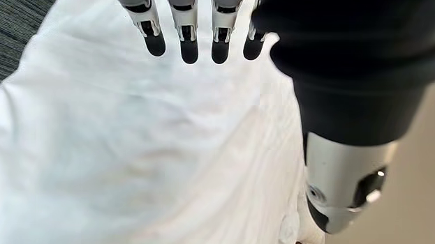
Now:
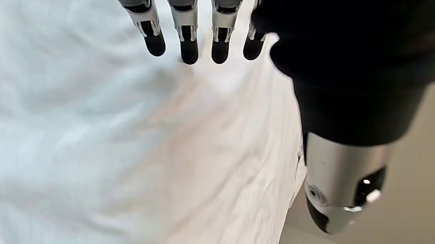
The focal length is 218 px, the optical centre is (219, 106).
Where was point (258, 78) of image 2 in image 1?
[245, 187]
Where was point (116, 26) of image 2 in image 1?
[144, 147]
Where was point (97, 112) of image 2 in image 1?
[106, 213]
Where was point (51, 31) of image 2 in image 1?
[90, 136]
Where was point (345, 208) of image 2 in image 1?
on the gripper
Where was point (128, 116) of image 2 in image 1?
[132, 223]
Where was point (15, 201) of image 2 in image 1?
out of view
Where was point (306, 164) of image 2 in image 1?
on the gripper
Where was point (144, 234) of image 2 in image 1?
out of view
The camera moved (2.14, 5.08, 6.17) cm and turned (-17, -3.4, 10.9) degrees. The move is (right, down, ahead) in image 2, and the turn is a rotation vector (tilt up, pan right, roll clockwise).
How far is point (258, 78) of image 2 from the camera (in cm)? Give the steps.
Same point in image 1: (245, 187)
Lens distortion: small
Corrected for the turn = (245, 187) rotated by (17, 3.4, -10.9) degrees = (265, 113)
Parallax in y = 113 - 78 = 35 px
Pixels from centre = 113 - 106 = 7 px
Depth = (focal length × move down - pixels from centre × move ahead) / parallax = (218 × 5.08 - 7 × 6.17) / 35 = (1107.44 - 43.19) / 35 = 1064.25 / 35 = 30.4 cm
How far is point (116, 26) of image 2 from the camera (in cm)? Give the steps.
Same point in image 1: (144, 147)
Lens distortion: small
Corrected for the turn = (144, 147) rotated by (17, 3.4, -10.9) degrees = (162, 94)
Parallax in y = 94 - 26 = 68 px
Pixels from centre = 94 - 106 = -12 px
Depth = (focal length × move down - pixels from centre × move ahead) / parallax = (218 × 5.08 - (-12) × 6.17) / 68 = (1107.44 - (-74.04)) / 68 = 1181.48 / 68 = 17.4 cm
